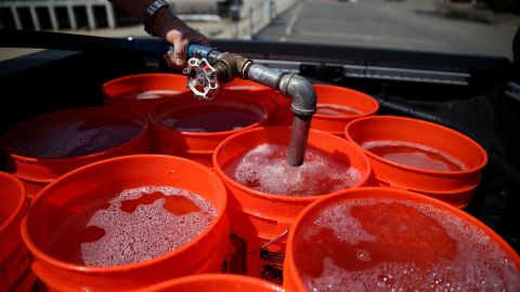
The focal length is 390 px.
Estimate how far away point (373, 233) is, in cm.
64.8
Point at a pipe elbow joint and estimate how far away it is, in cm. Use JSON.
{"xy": [299, 94], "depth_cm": 73.9}
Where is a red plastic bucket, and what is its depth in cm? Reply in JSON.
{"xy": [269, 206], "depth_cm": 67.4}
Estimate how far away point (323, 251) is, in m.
0.60
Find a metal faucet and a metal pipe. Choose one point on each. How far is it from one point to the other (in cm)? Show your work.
Metal faucet: at (259, 76), depth ≈ 80.0 cm
Metal pipe: at (297, 105), depth ≈ 74.4 cm
Offset in the image plane ≈ 9.9 cm
Depth offset = 80.0 - 74.4 = 5.6 cm
Distance = √(offset in the image plane² + depth offset²) = √(9.9² + 5.6²) = 11.4 cm
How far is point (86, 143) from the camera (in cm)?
97.2
